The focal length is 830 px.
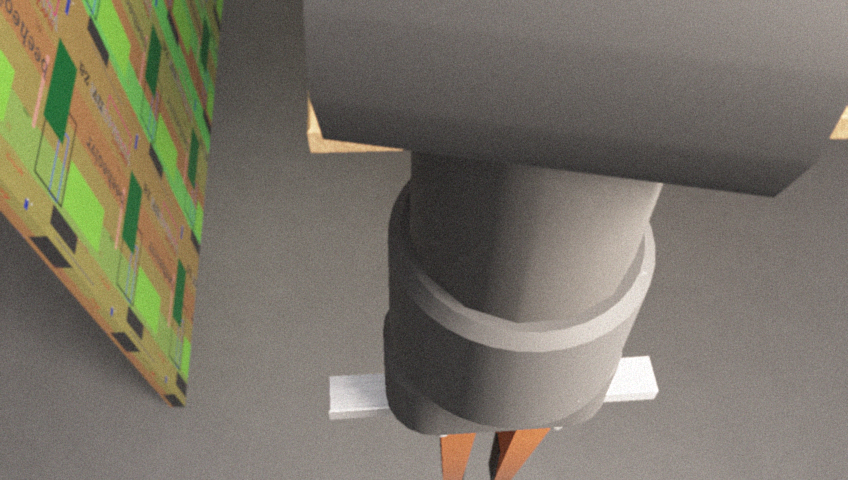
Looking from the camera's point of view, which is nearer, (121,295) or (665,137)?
(665,137)

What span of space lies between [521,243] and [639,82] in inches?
1.95

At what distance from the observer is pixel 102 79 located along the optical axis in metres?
0.853

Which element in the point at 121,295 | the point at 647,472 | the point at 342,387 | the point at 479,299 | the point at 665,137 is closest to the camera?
the point at 665,137

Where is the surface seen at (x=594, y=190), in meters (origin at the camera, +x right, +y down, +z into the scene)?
(0.029, -0.009, 0.143)

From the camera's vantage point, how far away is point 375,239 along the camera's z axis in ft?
4.160

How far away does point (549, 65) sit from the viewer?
0.111 m

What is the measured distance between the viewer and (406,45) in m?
0.112

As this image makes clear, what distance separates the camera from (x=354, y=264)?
1247 millimetres

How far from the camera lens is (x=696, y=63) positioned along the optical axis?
0.355 ft

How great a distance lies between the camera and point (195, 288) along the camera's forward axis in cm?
122.1

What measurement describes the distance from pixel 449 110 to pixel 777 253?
1.268m

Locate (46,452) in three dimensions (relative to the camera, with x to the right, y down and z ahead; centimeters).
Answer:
(-50.3, 28.3, 110.8)

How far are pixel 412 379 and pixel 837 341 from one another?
116.3 centimetres

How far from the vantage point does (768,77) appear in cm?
10.8

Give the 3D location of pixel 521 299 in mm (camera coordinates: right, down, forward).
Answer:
(20, 12, 169)

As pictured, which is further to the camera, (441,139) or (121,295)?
(121,295)

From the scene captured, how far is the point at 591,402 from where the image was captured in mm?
231

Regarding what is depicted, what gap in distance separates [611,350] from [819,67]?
9.7cm

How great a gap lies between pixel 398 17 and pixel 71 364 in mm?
1183

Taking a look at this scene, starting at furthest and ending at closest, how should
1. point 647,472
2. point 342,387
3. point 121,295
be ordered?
point 647,472, point 121,295, point 342,387

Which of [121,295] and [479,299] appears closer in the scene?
[479,299]

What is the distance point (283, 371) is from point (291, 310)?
0.305 ft
